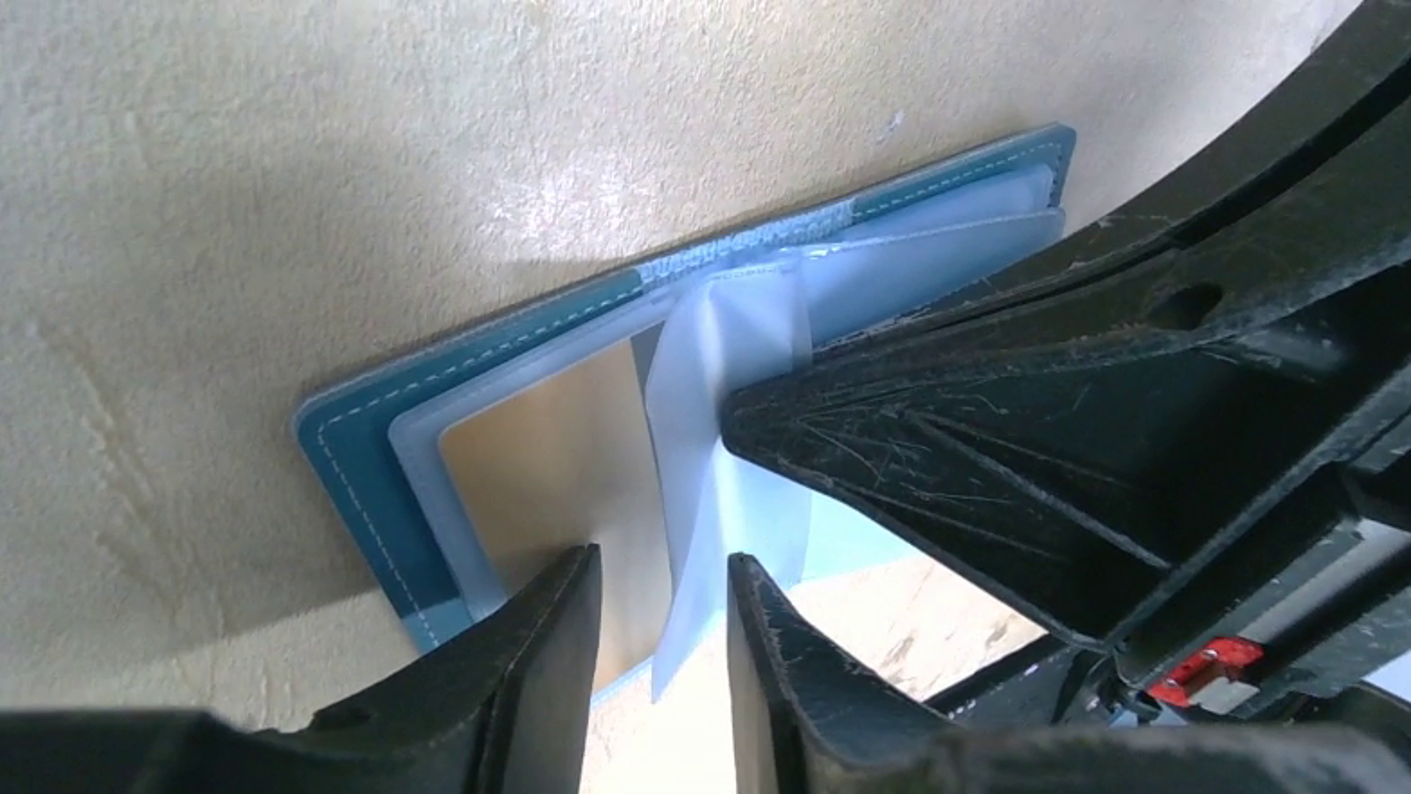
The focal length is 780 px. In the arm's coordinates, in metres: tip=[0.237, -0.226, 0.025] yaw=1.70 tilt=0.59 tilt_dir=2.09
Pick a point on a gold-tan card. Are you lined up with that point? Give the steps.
Gold-tan card: pixel (558, 451)
Spot straight below the gripper: (622, 517)
Error right in the picture ≈ -0.011 m
Error up in the picture ≈ 0.022 m
Picture right, in the arm's axes = (cos(yaw), sin(yaw)) = (cos(1.70), sin(1.70)) = (-0.129, 0.992)
Picture up, in the arm's axes = (-sin(yaw), cos(yaw)) = (-0.992, -0.129)
Move = error right × picture right + error up × picture up = -0.011 × (-0.129, 0.992) + 0.022 × (-0.992, -0.129) = (-0.020, -0.014) m
New position = tip + move = (0.237, -0.226) + (-0.020, -0.014) = (0.217, -0.240) m
Length of the move = √((-0.020)² + (-0.014)²) = 0.024 m
Lined up (within 0.02 m)? 0.024 ≥ 0.02, so no
